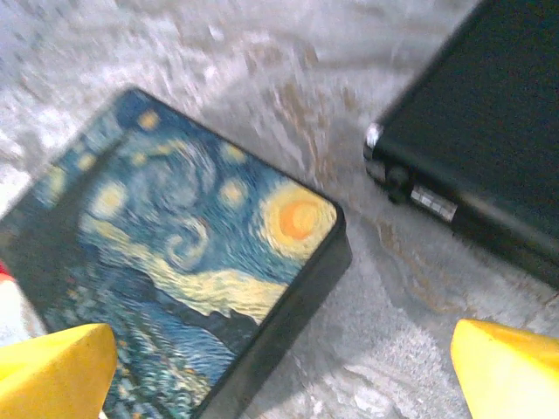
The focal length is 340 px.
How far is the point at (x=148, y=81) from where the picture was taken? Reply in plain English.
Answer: It's about 441 mm away.
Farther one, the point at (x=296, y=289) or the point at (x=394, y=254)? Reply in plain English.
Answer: Probably the point at (x=394, y=254).
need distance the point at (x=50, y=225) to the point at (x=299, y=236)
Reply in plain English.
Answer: 200 mm
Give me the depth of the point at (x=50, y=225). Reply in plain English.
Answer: The camera is 262 mm from the point at (x=50, y=225).
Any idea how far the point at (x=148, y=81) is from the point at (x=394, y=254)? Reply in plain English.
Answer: 373 mm
